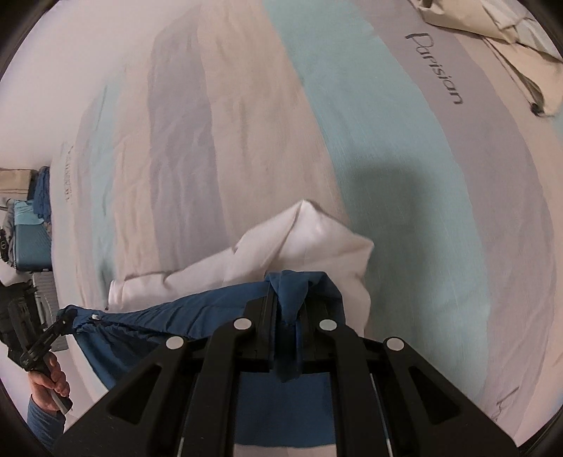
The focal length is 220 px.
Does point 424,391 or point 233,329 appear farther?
point 233,329

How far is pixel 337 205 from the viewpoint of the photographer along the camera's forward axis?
0.220 meters

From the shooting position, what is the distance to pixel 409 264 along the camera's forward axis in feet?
0.625

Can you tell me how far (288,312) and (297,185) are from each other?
167 millimetres

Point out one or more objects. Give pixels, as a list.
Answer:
- blue suitcase [31, 246]
- hem [197, 312]

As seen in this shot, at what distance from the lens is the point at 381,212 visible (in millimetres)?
206

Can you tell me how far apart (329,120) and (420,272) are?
0.196m

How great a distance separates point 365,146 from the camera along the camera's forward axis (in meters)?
0.217

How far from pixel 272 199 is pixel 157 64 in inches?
18.02

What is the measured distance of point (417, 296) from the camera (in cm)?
18.4

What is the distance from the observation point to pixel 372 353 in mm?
68

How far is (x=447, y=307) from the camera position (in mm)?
169

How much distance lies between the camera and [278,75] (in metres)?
0.247

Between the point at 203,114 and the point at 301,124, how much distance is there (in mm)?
156

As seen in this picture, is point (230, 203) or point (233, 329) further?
point (230, 203)

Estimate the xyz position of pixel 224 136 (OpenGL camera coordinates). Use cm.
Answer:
(-8.3, 12.6, -26.6)

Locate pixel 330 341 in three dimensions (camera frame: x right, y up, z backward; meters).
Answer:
(0.017, -0.041, -0.072)
